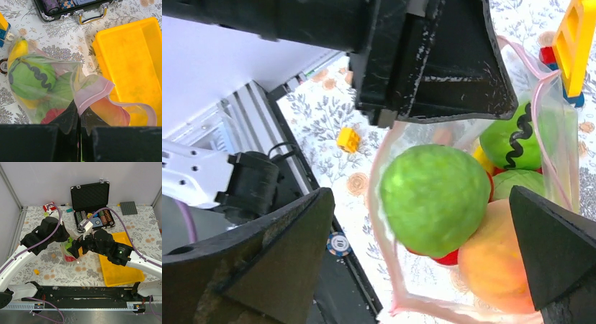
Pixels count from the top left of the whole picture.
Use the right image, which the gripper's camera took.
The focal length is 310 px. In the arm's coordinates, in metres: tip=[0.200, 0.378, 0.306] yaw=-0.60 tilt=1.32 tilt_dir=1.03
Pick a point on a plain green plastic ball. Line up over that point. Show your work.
Plain green plastic ball: pixel (435, 195)
Where the gripper would land: (430, 206)
Offset right in the image ≈ 0.003 m
Offset up in the image ≈ 0.006 m
Image right, in the arm's axes = (cos(yaw), sin(yaw)) = (cos(-0.60), sin(-0.60)) = (0.825, -0.565)
Image up, in the arm's axes = (-sin(yaw), cos(yaw)) = (0.565, 0.825)
Move = offset right * image right + offset up * image up = 0.003 * (0.825, -0.565) + 0.006 * (0.565, 0.825) = (0.006, 0.003) m
Target = tip + move = (0.200, 0.378) + (0.006, 0.003) = (0.206, 0.381) m
Distance to move = sqrt(0.006^2 + 0.003^2) = 0.007 m
Lined up already (within 0.02 m)? 0.007 < 0.02, so yes
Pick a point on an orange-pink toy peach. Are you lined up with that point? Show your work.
Orange-pink toy peach: pixel (492, 261)
Where the gripper would land: (430, 206)
Offset right in the image ≈ 0.030 m
Offset up in the image ≈ -0.024 m
Image right, in the arm's axes = (cos(yaw), sin(yaw)) = (cos(-0.60), sin(-0.60)) = (0.825, -0.565)
Image up, in the arm's axes = (-sin(yaw), cos(yaw)) = (0.565, 0.825)
Move = offset right * image right + offset up * image up = 0.030 * (0.825, -0.565) + (-0.024) * (0.565, 0.825) = (0.011, -0.037) m
Target = tip + move = (0.200, 0.378) + (0.011, -0.037) = (0.211, 0.341) m
Distance to move = sqrt(0.011^2 + (-0.037)^2) = 0.039 m
Lined up (within 0.02 m)? 0.039 >= 0.02, so no
